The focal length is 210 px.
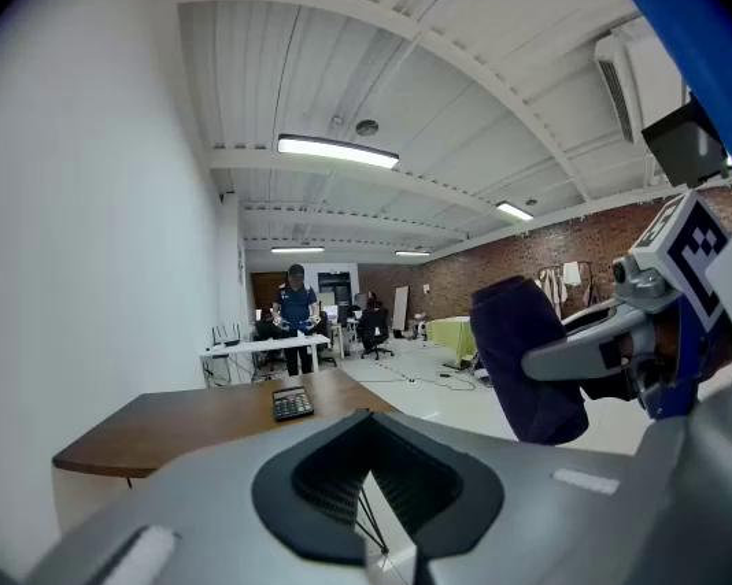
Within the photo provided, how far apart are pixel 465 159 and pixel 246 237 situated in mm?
4599

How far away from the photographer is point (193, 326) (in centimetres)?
148.2

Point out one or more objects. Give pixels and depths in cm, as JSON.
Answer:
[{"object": "calculator", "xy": [292, 404], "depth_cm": 57.2}, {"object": "person", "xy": [295, 317], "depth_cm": 237.7}]

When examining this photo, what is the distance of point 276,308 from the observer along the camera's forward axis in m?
2.368

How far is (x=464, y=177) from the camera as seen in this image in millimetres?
2891

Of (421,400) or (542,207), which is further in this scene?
(542,207)

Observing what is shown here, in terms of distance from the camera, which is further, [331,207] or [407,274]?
[407,274]

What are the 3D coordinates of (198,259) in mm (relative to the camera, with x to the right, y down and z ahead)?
(-1636, -354, 1707)

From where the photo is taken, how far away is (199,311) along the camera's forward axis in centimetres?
165.8

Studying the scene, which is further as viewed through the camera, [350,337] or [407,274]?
[407,274]

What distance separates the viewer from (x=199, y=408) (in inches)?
22.49

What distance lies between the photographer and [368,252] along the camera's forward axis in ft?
18.960

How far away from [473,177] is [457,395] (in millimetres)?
3173

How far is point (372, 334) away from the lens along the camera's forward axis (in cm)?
391.9

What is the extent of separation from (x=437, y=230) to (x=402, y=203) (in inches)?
64.31

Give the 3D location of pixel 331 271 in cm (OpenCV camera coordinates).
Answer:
(-96.9, -58.0, 571.1)

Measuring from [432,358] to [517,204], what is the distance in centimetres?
361.0

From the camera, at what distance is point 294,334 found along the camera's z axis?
7.958 feet
